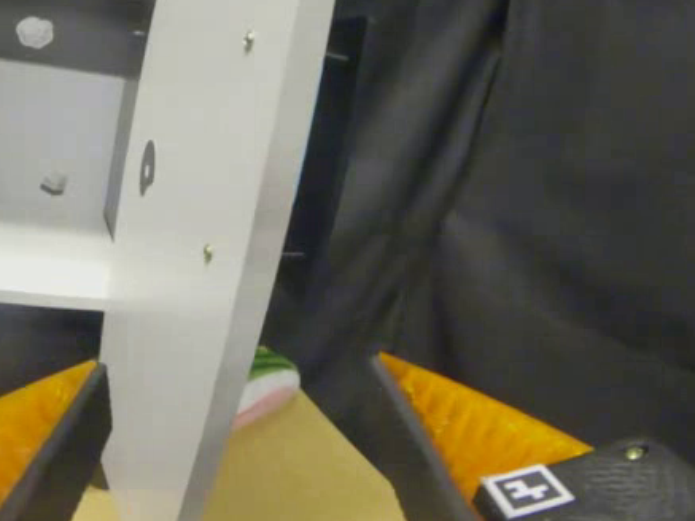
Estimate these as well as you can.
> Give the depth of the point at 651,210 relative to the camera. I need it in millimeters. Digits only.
817
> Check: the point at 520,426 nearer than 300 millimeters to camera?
yes
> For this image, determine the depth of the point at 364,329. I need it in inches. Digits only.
44.5
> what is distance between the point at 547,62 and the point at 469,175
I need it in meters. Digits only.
0.311
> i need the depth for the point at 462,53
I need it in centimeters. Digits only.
89.5
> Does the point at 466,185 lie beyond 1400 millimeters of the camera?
no
